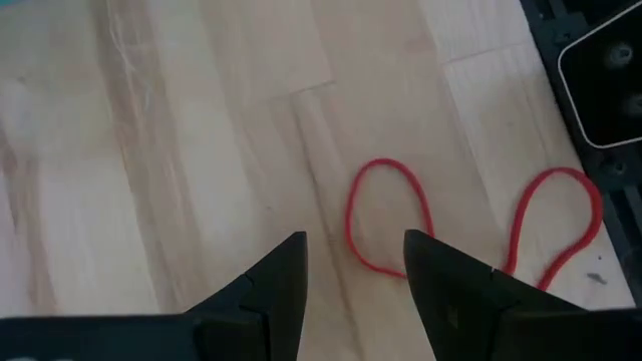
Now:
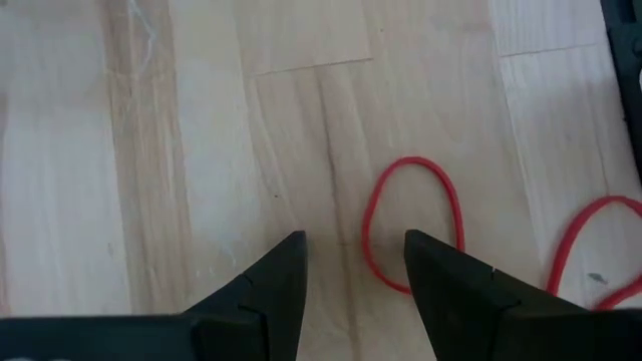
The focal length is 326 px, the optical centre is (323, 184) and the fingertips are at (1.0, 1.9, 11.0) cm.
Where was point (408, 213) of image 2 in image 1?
[383, 206]
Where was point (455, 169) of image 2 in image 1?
[417, 164]
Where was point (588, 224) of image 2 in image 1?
[536, 194]
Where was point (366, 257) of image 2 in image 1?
[351, 248]
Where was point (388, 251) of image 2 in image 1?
[369, 240]
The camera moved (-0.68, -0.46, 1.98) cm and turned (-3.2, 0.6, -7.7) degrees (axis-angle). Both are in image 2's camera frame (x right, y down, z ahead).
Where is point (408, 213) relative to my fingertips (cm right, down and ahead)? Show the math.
Match in image 1: (383, 206)
Lens distortion: small
With the camera's turn undone = (383, 206) rotated by (3.2, -0.6, 7.7) degrees = (377, 195)
Disparity in x = 377 - 408 = -31 px
Pixels from centre = 377 - 323 = 54 px
Depth = (focal length * move right - pixels from centre * move ahead) / disparity = (326 * (-0.68) - 54 * 1.98) / (-31) = (-221.68 - 106.92) / (-31) = -328.6 / (-31) = 10.6 cm
Right of the camera = (x - centre x) * depth / focal length = (408 - 323) * 10.6 / 326 = 2.8 cm
Down from the camera = (y - centre y) * depth / focal length = (213 - 184) * 10.6 / 326 = 0.9 cm
Offset = (right, down, depth) - fingertips = (2.8, 0.9, 10.6) - (1.0, 1.9, 11.0) = (1.8, -1.0, -0.4) cm
Would the fingertips close on that exact spot? maybe
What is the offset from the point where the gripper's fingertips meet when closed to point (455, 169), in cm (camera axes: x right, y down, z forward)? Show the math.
Match in image 1: (417, 164)
Lens distortion: small
With the camera's turn undone = (417, 164) rotated by (3.2, -0.6, 7.7) degrees = (417, 158)
Disparity in x = 417 - 455 = -38 px
Pixels from centre = 417 - 323 = 94 px
Depth = (focal length * move right - pixels from centre * move ahead) / disparity = (326 * (-0.68) - 94 * 1.98) / (-38) = (-221.68 - 186.12) / (-38) = -407.8 / (-38) = 10.7 cm
Right of the camera = (x - centre x) * depth / focal length = (455 - 323) * 10.7 / 326 = 4.3 cm
Down from the camera = (y - centre y) * depth / focal length = (169 - 184) * 10.7 / 326 = -0.5 cm
Offset = (right, down, depth) - fingertips = (4.3, -0.5, 10.7) - (1.0, 1.9, 11.0) = (3.3, -2.4, -0.3) cm
Would the fingertips close on that exact spot? no
